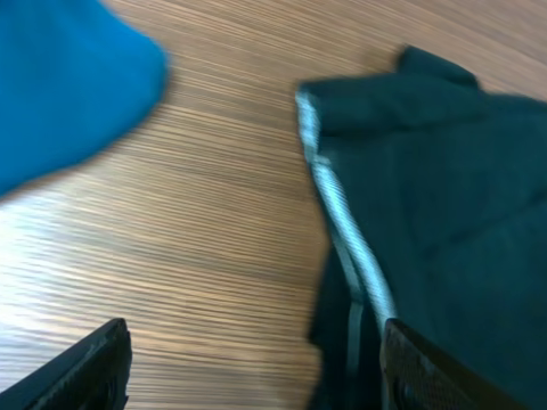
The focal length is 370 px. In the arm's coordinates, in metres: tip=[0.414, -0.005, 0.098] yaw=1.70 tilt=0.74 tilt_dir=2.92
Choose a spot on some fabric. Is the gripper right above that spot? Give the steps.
Fabric: pixel (467, 175)
Going straight down, the gripper lands at: (194, 311)
Offset right in the image ≈ 0.186 m
Offset up in the image ≈ 0.093 m
Image right, in the arm's axes = (cos(yaw), sin(yaw)) = (cos(1.70), sin(1.70)) = (-0.129, 0.992)
Image up, in the arm's axes = (-sin(yaw), cos(yaw)) = (-0.992, -0.129)
Move = offset right * image right + offset up * image up = 0.186 * (-0.129, 0.992) + 0.093 * (-0.992, -0.129) = (-0.116, 0.173) m
New position = tip + move = (0.414, -0.005) + (-0.116, 0.173) = (0.298, 0.168) m
Distance to move = sqrt((-0.116)^2 + 0.173^2) = 0.208 m
Lined up (within 0.02 m)? 0.208 >= 0.02, so no
